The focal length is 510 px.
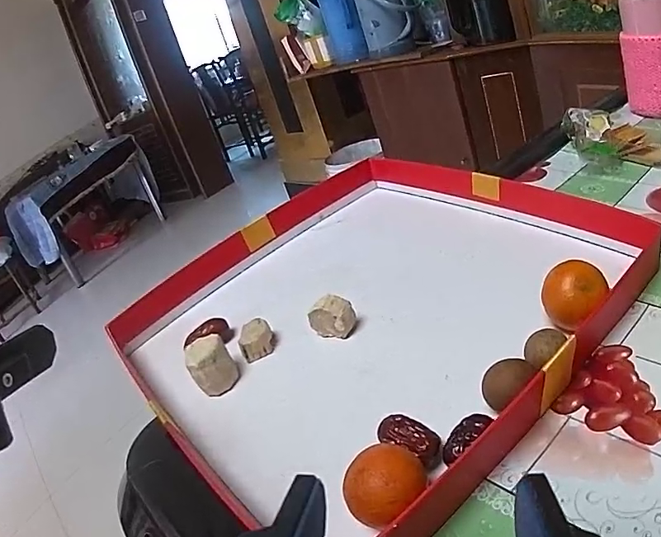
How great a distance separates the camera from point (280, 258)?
385 millimetres

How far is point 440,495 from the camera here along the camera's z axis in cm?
16.2

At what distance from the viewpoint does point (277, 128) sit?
2.408m

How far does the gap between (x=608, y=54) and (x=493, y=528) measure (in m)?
1.420

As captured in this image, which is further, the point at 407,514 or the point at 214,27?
the point at 214,27

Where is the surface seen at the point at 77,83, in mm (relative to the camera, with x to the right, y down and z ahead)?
(-2515, -1887, 4324)

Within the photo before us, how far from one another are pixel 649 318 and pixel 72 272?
3.590 meters

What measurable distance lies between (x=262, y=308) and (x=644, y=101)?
0.469m

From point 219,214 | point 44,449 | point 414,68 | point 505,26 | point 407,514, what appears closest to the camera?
point 407,514

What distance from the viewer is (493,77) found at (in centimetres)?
143.5

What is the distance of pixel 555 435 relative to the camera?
18.8cm

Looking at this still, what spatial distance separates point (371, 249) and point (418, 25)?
1.479 meters

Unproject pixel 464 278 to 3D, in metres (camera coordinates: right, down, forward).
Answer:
(0.078, 0.005, 0.293)

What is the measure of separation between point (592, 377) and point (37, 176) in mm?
4678

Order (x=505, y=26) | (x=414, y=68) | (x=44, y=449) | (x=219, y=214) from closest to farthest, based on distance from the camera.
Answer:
(x=505, y=26) → (x=414, y=68) → (x=44, y=449) → (x=219, y=214)

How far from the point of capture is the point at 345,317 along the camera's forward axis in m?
0.274

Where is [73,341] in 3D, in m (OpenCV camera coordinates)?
(-1.380, 0.321, 2.448)

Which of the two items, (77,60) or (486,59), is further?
(77,60)

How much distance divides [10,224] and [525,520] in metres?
3.988

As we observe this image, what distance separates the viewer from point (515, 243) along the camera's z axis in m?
0.311

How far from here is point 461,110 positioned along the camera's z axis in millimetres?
1500

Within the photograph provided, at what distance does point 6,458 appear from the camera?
1756mm

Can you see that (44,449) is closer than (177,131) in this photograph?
Yes
